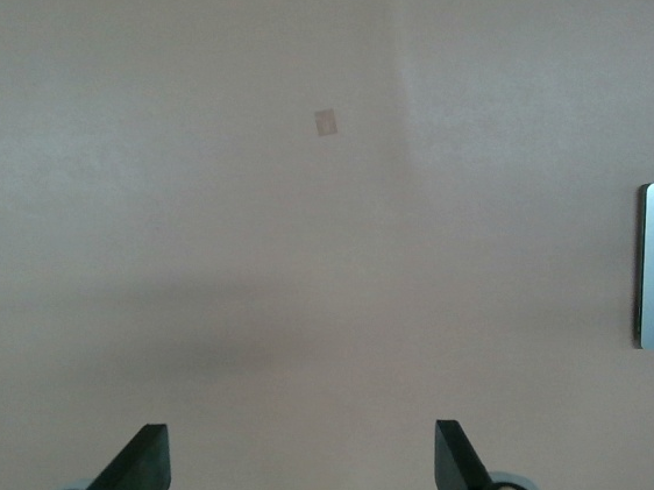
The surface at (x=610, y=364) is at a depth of 0.570m.
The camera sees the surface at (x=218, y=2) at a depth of 0.541m.
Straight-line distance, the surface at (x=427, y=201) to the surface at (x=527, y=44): 0.215m.
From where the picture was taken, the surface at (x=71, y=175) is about 0.573m away.
